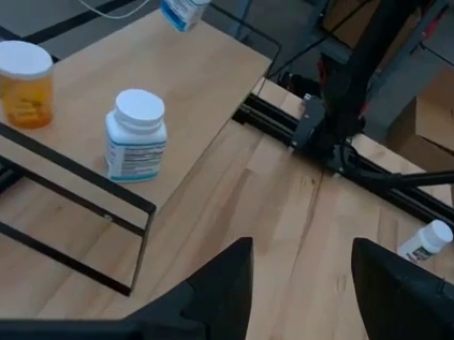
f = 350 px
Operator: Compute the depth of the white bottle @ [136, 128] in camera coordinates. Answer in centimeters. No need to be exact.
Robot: It's 29 cm away.
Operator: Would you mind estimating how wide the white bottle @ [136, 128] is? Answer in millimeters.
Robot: Probably around 48 mm.
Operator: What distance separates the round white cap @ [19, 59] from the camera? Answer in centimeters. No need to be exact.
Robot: The camera is 29 cm from the round white cap @ [19, 59].
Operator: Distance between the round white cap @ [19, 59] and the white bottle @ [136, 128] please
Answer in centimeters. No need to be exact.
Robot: Straight line: 12 cm.
